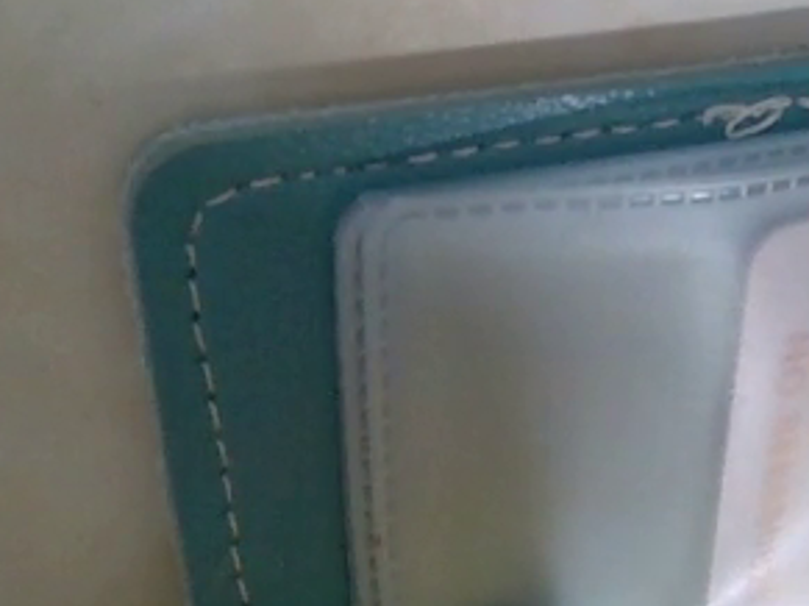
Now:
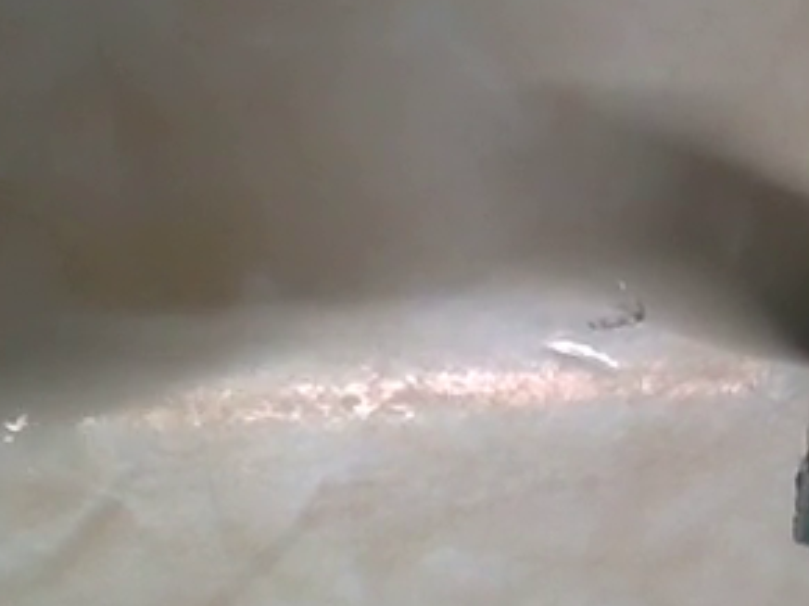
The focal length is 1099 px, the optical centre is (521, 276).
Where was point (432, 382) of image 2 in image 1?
out of view
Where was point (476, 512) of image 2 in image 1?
out of view
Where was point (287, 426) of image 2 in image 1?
out of view
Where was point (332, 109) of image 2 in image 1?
out of view
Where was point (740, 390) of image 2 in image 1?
out of view
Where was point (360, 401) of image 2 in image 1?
out of view
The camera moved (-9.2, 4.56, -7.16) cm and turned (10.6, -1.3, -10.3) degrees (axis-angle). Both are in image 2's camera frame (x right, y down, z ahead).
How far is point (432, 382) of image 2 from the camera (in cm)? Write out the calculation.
In image 1: out of view, so can't triangulate
Depth by eye ≈ 13.0 cm
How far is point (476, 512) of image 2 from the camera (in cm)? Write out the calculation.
In image 1: out of view, so can't triangulate
Depth by eye ≈ 13.8 cm
